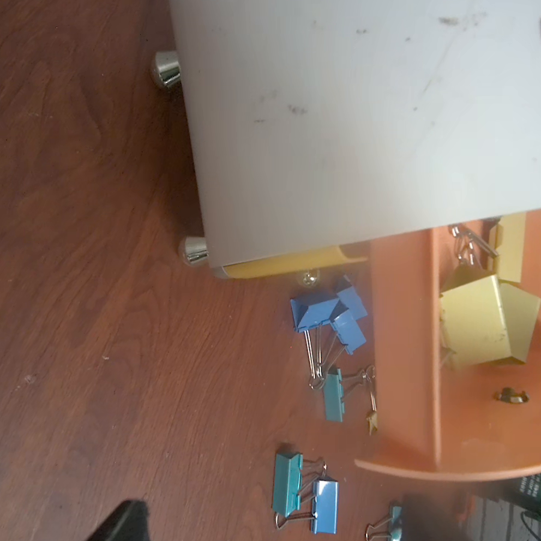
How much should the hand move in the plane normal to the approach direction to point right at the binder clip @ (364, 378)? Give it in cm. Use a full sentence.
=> In the gripper's frame, pointing the fingers straight at the binder clip @ (364, 378) calls for a shift of 11 cm right and 21 cm down.
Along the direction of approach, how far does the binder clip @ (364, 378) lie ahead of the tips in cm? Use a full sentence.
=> The approach-axis offset between the TCP and the binder clip @ (364, 378) is 31 cm.
